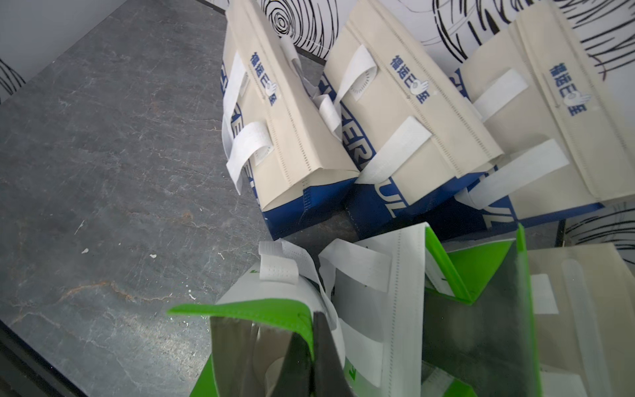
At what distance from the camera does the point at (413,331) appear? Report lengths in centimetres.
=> 13.6 cm
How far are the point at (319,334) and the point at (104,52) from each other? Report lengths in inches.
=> 29.4 in
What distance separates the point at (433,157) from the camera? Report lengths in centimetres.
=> 20.6 cm
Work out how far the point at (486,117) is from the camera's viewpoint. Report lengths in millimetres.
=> 254 mm
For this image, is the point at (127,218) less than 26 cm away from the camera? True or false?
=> false
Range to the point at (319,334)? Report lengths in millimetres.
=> 79 mm
